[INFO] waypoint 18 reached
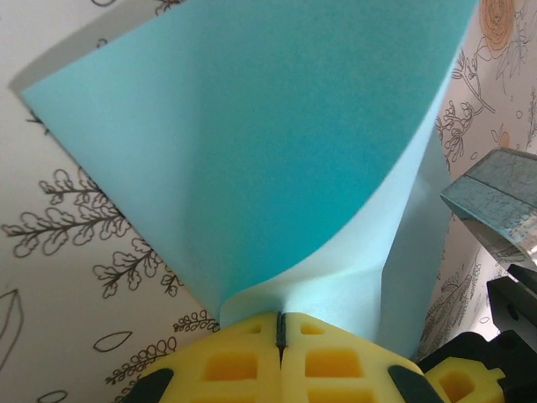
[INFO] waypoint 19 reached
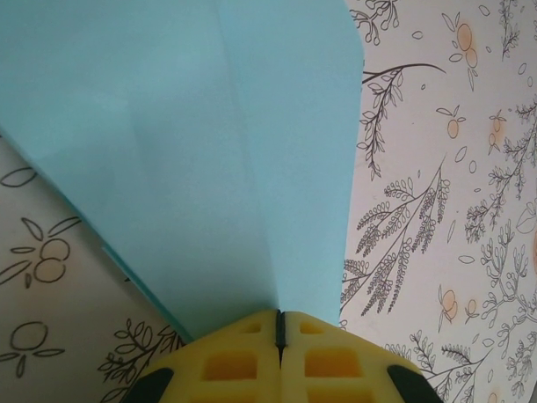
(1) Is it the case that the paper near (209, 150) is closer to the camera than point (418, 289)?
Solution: yes
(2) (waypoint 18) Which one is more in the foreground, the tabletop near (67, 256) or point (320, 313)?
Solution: the tabletop near (67, 256)
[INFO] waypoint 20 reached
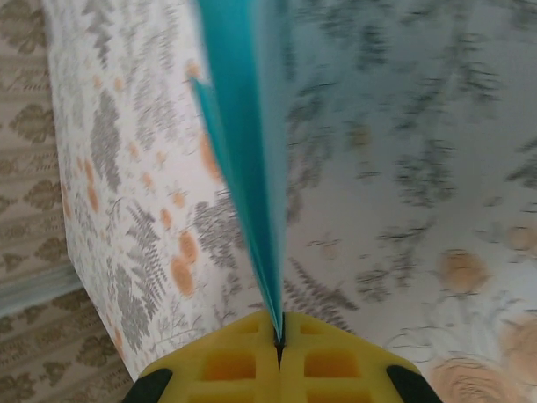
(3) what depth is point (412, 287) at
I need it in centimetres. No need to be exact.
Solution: 15cm
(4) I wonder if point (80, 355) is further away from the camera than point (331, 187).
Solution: yes
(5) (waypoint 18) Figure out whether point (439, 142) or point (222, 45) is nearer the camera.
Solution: point (222, 45)
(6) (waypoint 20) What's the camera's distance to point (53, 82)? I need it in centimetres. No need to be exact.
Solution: 49cm
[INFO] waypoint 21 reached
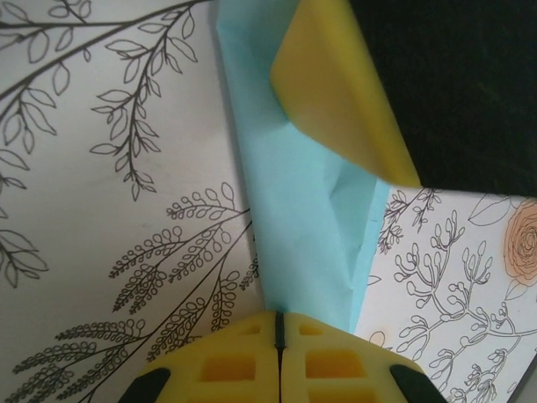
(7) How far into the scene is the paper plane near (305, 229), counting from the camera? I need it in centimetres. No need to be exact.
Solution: 9cm
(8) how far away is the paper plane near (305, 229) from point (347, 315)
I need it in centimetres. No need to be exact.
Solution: 3cm
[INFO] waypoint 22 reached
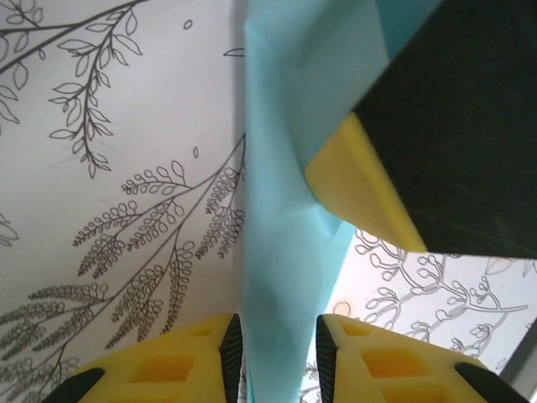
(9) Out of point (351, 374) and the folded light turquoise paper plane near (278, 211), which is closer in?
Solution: point (351, 374)
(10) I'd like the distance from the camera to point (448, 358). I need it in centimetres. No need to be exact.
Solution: 6cm
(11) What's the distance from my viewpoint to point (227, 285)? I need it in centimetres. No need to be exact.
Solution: 10cm
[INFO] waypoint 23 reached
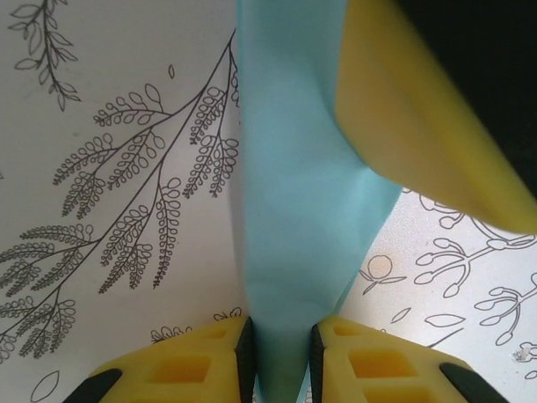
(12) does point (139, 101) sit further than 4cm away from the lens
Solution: yes
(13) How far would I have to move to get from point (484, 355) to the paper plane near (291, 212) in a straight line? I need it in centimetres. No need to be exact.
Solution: 7cm
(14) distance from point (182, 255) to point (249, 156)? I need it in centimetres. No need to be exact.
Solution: 3cm
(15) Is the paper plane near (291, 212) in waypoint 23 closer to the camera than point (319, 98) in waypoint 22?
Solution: yes
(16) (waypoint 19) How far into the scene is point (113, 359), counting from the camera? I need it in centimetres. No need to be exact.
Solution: 7cm
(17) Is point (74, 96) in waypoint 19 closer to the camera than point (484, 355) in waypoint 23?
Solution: yes
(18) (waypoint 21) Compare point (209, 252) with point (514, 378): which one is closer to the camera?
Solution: point (209, 252)
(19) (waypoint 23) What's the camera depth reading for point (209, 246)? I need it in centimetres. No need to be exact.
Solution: 9cm
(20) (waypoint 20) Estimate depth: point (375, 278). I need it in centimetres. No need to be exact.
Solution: 16cm
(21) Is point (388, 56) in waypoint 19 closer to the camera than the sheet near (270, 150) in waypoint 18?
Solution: no
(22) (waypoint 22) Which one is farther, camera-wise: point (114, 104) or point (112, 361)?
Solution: point (114, 104)
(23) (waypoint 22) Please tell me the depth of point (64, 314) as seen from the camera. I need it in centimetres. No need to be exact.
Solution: 9cm
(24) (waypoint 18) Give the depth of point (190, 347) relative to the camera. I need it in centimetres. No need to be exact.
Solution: 7cm
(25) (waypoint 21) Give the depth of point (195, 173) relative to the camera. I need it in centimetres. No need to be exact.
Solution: 8cm
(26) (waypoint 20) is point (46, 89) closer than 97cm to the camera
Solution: yes
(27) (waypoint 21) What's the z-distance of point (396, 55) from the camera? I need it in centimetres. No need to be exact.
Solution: 4cm
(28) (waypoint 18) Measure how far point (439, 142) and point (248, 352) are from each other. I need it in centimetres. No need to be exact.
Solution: 11cm
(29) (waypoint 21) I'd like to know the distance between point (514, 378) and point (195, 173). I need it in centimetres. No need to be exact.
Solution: 17cm
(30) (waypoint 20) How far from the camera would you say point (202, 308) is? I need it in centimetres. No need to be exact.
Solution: 31cm
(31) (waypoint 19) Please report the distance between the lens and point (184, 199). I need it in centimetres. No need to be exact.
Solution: 8cm
